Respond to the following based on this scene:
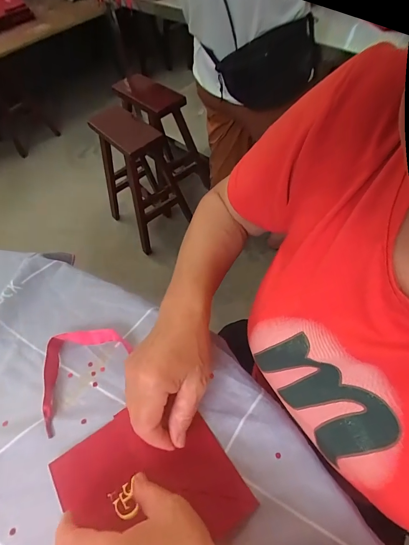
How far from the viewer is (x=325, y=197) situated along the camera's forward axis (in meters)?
0.242

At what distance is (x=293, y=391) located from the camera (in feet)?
0.994

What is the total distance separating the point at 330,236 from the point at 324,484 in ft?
0.713

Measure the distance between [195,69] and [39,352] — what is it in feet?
3.059

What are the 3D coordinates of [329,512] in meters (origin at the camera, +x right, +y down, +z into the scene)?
(0.105, 0.202, 0.269)

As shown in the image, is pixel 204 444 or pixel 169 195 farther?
pixel 169 195

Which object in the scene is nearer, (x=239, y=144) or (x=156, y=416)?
(x=156, y=416)

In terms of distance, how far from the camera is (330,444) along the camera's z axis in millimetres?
280

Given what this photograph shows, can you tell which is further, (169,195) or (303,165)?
(169,195)

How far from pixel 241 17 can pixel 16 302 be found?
71.1 centimetres

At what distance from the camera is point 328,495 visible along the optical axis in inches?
10.88

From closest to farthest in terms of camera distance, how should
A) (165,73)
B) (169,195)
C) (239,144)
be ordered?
(239,144)
(169,195)
(165,73)

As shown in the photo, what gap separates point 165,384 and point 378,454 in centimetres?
17.3

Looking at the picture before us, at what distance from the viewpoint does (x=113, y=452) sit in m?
0.302

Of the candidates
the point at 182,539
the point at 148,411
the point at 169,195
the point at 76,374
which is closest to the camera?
the point at 182,539

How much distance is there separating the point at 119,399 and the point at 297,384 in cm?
18.5

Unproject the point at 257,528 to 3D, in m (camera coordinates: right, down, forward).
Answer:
(0.044, 0.213, 0.265)

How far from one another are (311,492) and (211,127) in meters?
1.119

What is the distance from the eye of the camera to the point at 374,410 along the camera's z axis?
244 mm

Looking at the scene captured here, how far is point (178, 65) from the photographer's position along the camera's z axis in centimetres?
204.0

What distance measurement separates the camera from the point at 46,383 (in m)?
0.351

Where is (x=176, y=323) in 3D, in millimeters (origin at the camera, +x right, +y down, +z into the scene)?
(-26, 48, 299)

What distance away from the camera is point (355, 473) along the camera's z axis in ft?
0.868
